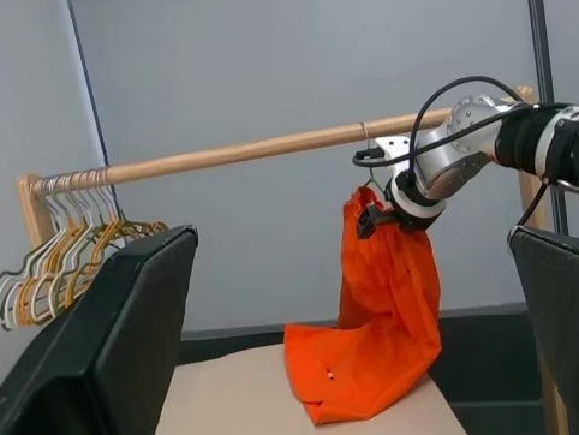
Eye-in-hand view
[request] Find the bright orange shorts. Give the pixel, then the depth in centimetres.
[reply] <375, 313>, 66.3 centimetres
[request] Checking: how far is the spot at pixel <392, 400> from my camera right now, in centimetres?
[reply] 51.5
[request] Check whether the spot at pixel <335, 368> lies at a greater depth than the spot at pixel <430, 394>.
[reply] Yes.
